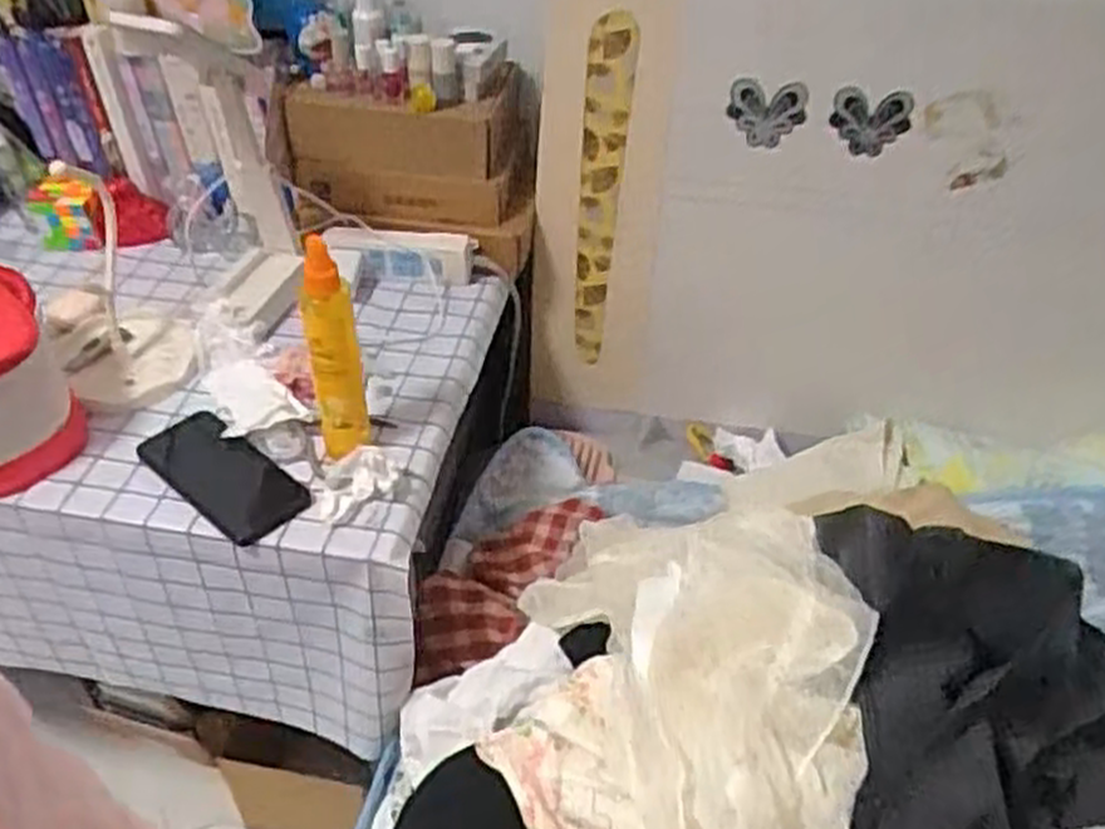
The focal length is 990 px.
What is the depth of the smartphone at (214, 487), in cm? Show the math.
Edge pixels: (167, 427), (280, 527)
True span parallel to the image plane ≈ 13.4 cm
Span in the image = √((280 - 167)² + (527 - 427)²) = 151 px
Depth = focal length · true span / span in the image = 990 · 13.4 / 151 = 87.9 cm
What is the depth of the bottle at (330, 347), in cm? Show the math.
Edge pixels: (314, 233), (351, 453)
True span parallel to the image plane ≈ 18.4 cm
Span in the image = √((351 - 314)² + (453 - 233)²) = 223 px
Depth = focal length · true span / span in the image = 990 · 18.4 / 223 = 81.7 cm
